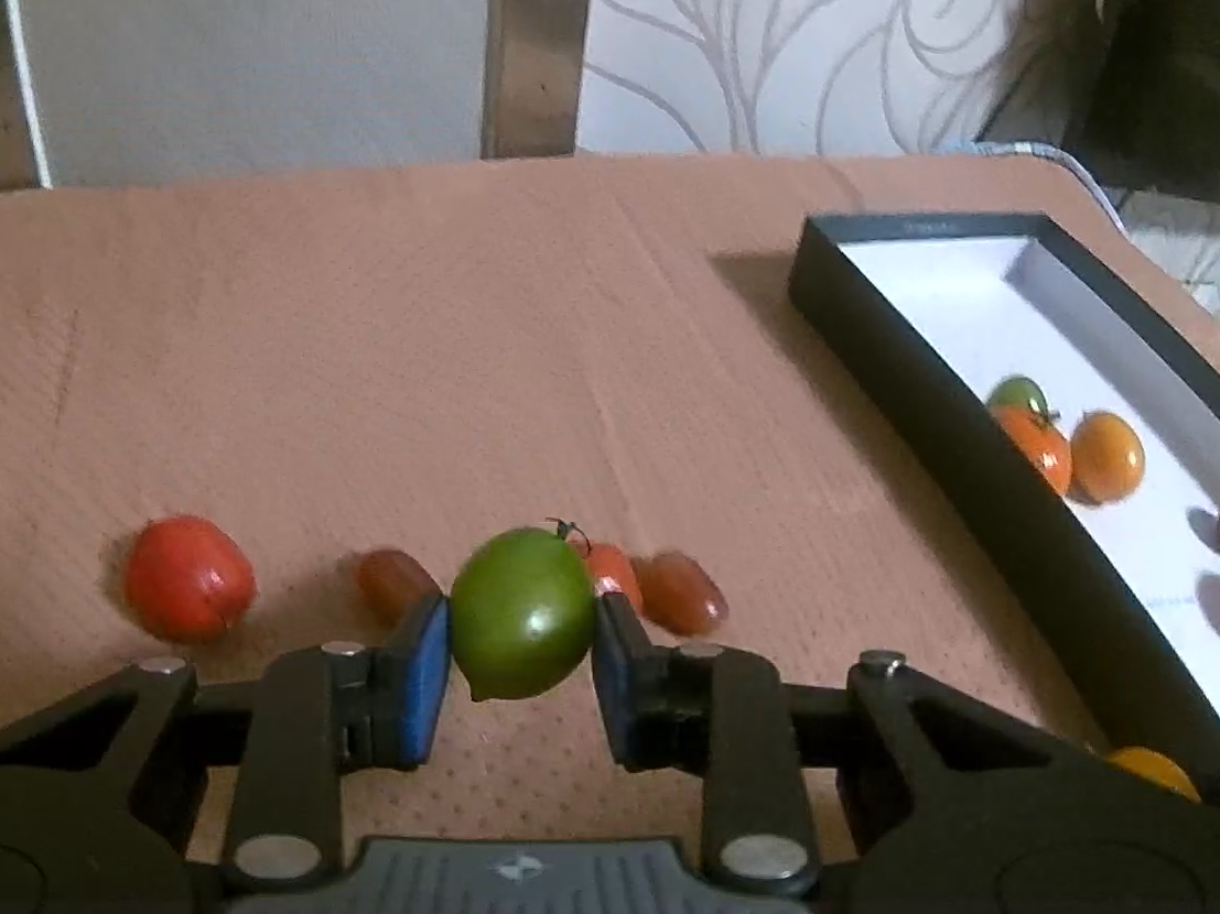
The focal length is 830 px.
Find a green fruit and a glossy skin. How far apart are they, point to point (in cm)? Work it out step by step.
Green fruit: pixel (521, 596), depth ≈ 14.6 cm
Glossy skin: pixel (184, 581), depth ≈ 19.6 cm
Offset in the image plane ≈ 8.7 cm
Depth offset = 19.6 - 14.6 = 5.0 cm
Total distance = √(offset in the image plane² + depth offset²) = √(8.7² + 5.0²) = 10.0 cm
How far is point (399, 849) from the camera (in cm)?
6.2
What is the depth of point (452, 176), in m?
0.423
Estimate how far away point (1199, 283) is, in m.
0.893
